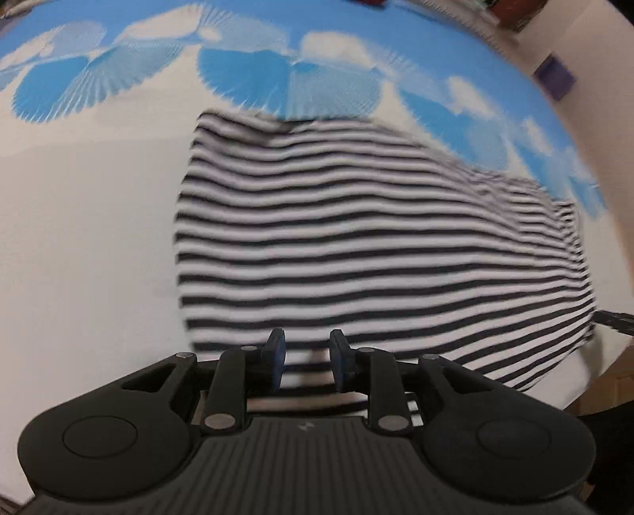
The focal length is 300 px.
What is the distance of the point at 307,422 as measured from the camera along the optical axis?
0.201 ft

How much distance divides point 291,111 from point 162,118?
14.2 centimetres

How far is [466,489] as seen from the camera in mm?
36

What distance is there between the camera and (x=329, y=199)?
26.3 cm

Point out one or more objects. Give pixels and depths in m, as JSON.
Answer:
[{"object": "black-and-white striped garment", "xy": [376, 254], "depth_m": 0.254}]

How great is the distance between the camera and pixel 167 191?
0.227 meters

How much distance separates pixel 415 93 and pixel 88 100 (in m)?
0.480

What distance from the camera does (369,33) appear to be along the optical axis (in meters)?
0.465

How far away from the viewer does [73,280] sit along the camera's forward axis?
17.8cm

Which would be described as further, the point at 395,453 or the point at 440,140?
the point at 440,140

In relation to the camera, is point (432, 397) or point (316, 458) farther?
point (432, 397)

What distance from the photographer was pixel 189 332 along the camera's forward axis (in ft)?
0.642

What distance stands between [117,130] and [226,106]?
0.121m

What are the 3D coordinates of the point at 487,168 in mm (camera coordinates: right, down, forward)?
(285, -155, 394)

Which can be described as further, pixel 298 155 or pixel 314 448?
pixel 298 155

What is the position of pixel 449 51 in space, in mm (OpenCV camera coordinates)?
(387, -590, 586)

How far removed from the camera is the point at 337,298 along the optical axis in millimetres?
232

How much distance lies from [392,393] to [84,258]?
23.5 cm
